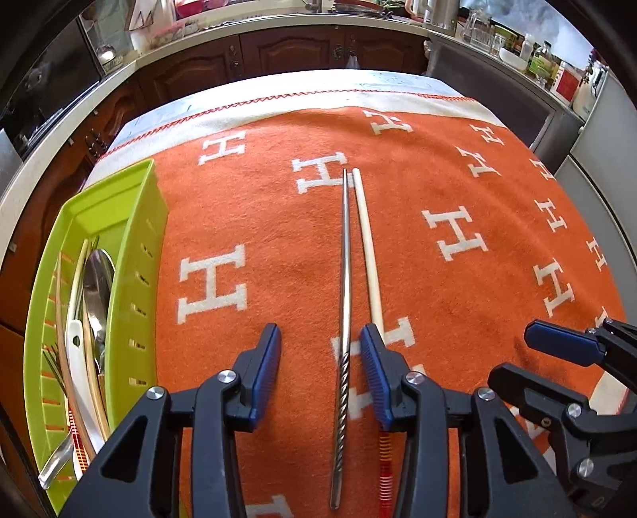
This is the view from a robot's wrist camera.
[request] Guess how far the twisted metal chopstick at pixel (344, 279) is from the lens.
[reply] 0.140 metres
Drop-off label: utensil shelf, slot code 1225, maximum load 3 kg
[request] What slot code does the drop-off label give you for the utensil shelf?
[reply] Slot code 1225
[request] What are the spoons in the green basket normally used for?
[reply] They are normally used for eating, stirring or serving food.
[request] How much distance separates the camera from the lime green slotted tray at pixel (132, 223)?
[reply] 0.108 metres
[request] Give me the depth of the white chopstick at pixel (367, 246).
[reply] 0.150 metres
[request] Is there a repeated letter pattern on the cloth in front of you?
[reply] Yes, the cloth has a repeated pattern of the letter H.
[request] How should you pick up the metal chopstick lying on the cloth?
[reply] Close the gripper gently around its middle and keep it level, since it is thin and smooth enough to slip or roll.
